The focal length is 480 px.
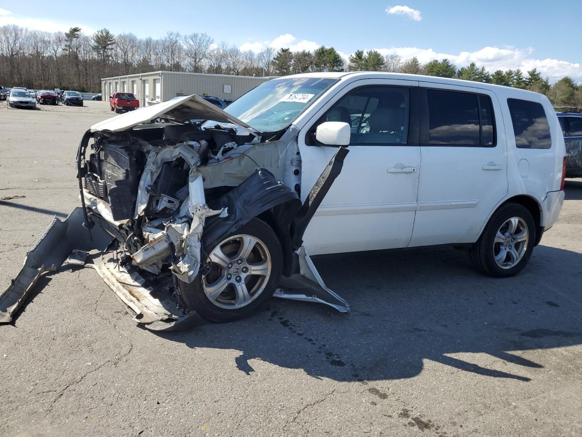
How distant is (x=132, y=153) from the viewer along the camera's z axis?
3887 mm

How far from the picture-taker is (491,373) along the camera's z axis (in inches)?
134

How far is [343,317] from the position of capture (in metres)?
4.10

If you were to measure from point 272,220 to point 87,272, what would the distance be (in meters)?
2.04

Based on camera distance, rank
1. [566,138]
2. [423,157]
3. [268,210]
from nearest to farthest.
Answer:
[268,210] < [423,157] < [566,138]

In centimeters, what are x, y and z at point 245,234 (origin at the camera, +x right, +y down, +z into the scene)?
(-35, 12, 362)

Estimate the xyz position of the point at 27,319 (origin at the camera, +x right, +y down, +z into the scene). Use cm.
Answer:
(-204, 78, 370)

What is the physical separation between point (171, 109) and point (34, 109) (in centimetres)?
4132

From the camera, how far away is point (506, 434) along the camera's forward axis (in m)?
2.75

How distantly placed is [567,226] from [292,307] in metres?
6.51

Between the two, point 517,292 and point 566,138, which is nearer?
point 517,292

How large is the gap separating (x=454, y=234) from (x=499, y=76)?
268ft

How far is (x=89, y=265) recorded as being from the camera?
15.3ft

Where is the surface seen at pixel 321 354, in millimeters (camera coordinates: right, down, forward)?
(223, 987, 3465)

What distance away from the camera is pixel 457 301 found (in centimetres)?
467

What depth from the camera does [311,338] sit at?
3678 mm

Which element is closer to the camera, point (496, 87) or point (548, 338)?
point (548, 338)

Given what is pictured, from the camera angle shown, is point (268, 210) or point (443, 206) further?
point (443, 206)

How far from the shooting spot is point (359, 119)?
4.29 m

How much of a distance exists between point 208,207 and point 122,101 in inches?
1661

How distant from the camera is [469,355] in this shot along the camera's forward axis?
3.63 metres

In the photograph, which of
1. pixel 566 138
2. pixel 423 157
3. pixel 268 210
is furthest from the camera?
pixel 566 138

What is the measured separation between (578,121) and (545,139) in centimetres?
802
